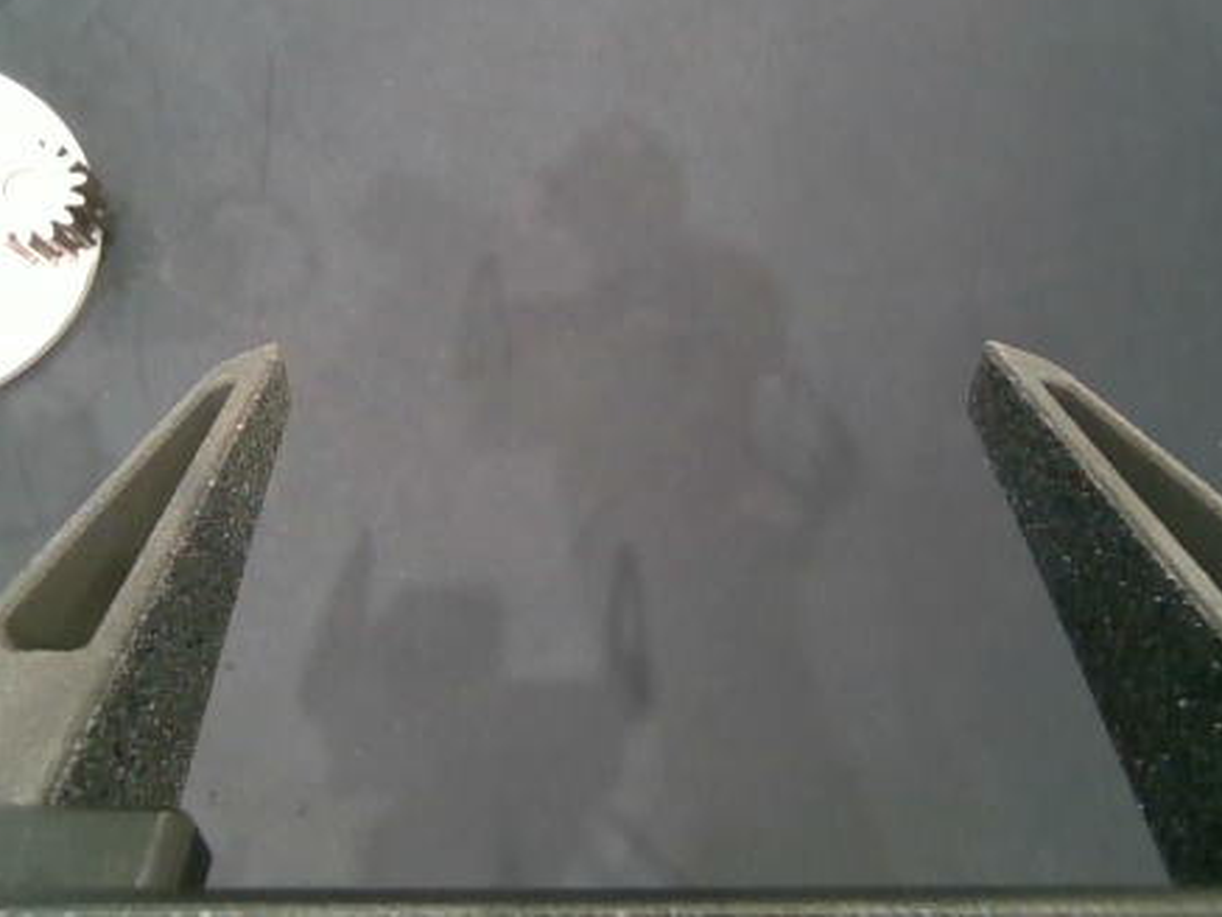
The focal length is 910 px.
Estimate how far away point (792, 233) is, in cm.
38.9
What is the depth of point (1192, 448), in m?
0.395
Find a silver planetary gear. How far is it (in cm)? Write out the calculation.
Pixel: (46, 208)
Opposite edges: (7, 245), (90, 174)
Size in the image = √((90 - 7)² + (245 - 174)²) = 109 px
True size ≈ 3.9 cm
Distance from the camera = focal length × true size / size in the image = 910 × 3.9 / 109 = 32.6 cm
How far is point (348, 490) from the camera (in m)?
0.350
